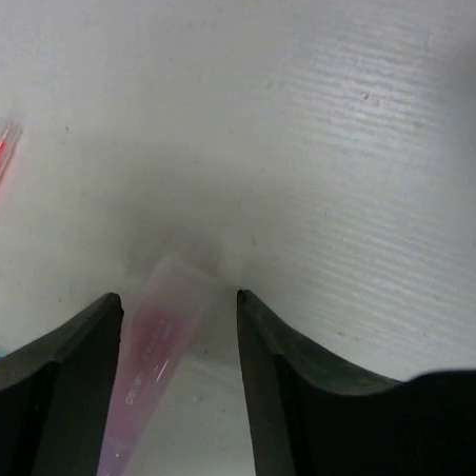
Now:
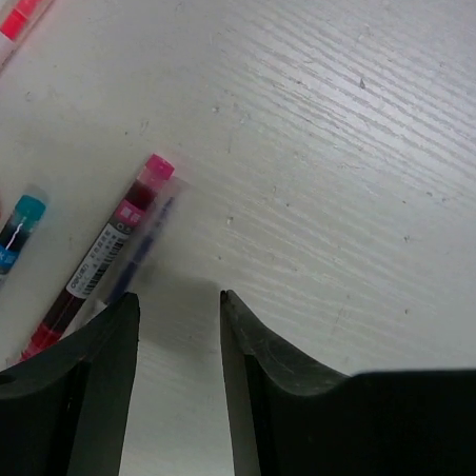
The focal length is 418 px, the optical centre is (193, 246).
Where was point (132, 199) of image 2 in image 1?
hidden
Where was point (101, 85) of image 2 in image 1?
[35, 264]
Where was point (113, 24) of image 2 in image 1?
[35, 215]
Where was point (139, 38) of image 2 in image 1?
[57, 223]
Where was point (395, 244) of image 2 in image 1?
hidden
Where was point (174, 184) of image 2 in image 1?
hidden
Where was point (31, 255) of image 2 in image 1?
hidden
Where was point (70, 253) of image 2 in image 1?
hidden
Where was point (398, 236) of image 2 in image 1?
hidden
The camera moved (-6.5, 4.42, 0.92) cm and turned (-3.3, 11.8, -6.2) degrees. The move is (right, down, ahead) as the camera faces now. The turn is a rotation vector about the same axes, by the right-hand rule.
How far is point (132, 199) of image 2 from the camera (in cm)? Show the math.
In image 1: hidden, so can't triangulate
Depth by eye ≈ 14.4 cm
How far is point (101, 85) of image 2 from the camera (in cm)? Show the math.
In image 1: (35, 264)
Lens distortion: small
Without the rotation = (35, 264) rotated by (3.3, -11.8, 6.2) degrees = (-73, 216)
Shift in x = -73 − 101 = -174 px
Pixels from centre = -73 − 193 = -266 px
Depth = (focal length × move right − pixels from centre × move ahead) ÷ shift = (418 × (-6.5) − (-266) × 0.92) ÷ (-174) = (-2717 − (-244.72)) ÷ (-174) = -2472.28 ÷ (-174) = 14.2 cm
